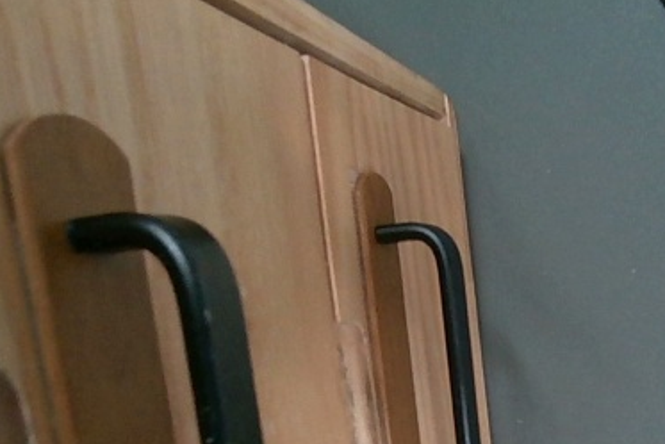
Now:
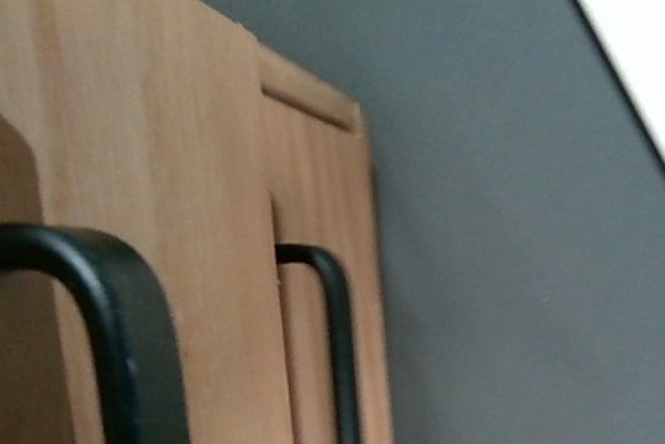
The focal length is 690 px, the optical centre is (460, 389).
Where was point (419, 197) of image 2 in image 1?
[506, 180]
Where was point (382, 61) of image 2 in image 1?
[466, 53]
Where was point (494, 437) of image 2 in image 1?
[586, 407]
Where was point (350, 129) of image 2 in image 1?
[442, 118]
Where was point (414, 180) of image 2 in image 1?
[501, 165]
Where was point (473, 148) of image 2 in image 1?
[557, 130]
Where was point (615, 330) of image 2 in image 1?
out of view
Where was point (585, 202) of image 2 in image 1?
out of view
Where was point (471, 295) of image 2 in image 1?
[559, 271]
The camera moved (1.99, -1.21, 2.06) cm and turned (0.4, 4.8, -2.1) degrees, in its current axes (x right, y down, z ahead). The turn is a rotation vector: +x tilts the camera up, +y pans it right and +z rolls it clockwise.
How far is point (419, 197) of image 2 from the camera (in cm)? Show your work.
Match in image 1: (506, 180)
Lens distortion: small
With the camera's turn undone = (506, 180) rotated by (-0.4, -4.8, 2.1) degrees = (456, 187)
Disparity in x = 456 − 419 = 37 px
Pixels from centre = 456 − 460 = -4 px
Depth = (focal length × move right − pixels from centre × move ahead) ÷ disparity = (690 × 1.99 − (-4) × 2.06) ÷ 37 = (1373.1 − (-8.24)) ÷ 37 = 1381.34 ÷ 37 = 37.3 cm
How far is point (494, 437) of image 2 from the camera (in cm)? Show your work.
Match in image 1: (586, 407)
Lens distortion: small
With the camera's turn undone = (586, 407) rotated by (-0.4, -4.8, 2.1) degrees = (526, 415)
Disparity in x = 526 − 494 = 32 px
Pixels from centre = 526 − 460 = 66 px
Depth = (focal length × move right − pixels from centre × move ahead) ÷ disparity = (690 × 1.99 − 66 × 2.06) ÷ 32 = (1373.1 − 135.96) ÷ 32 = 1237.14 ÷ 32 = 38.7 cm
